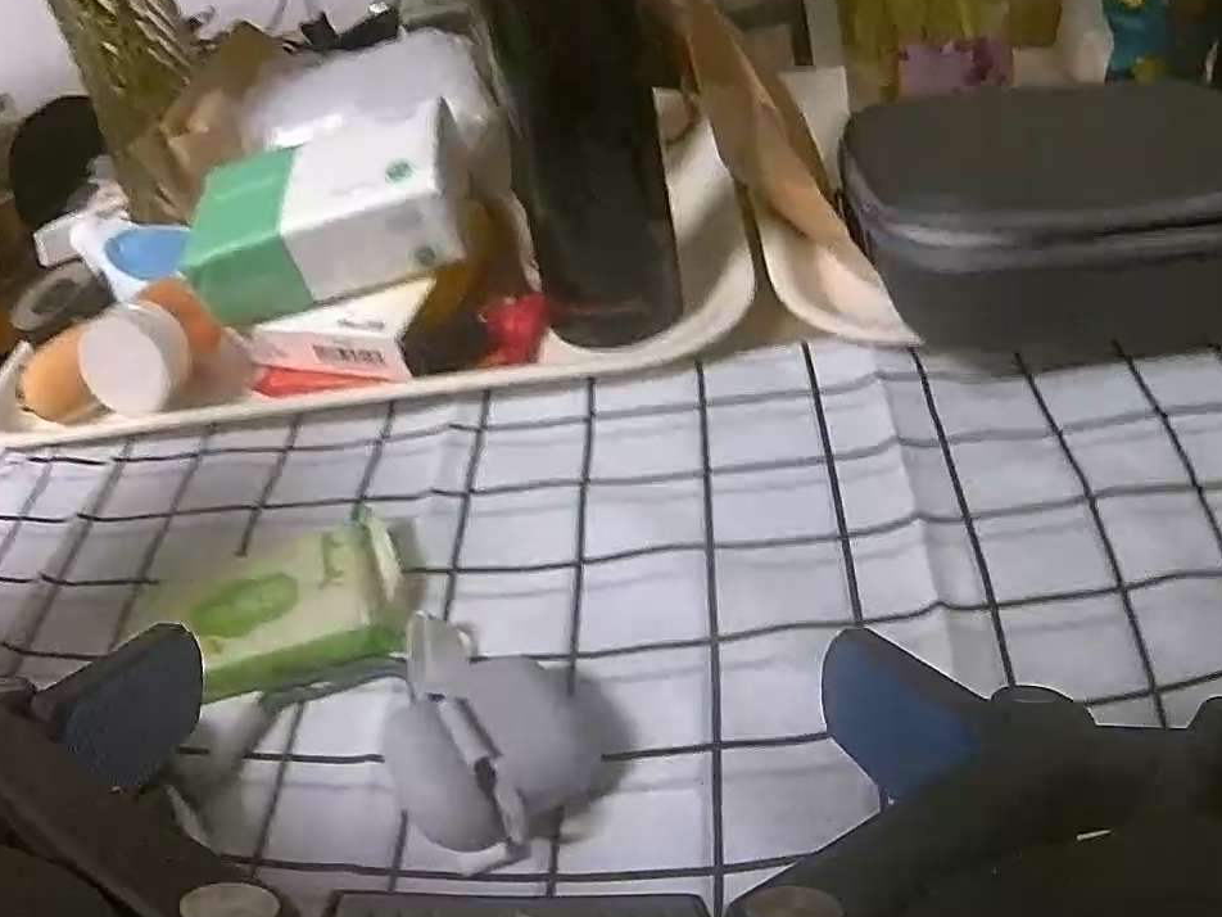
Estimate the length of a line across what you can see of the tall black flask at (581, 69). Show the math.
True span ≈ 6.0 cm
Edge pixels: (500, 83), (647, 59)
Span in the image = √((647 − 500)² + (83 − 59)²) = 149 px
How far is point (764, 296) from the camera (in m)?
0.434
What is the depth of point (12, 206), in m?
0.897
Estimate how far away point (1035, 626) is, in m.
0.264
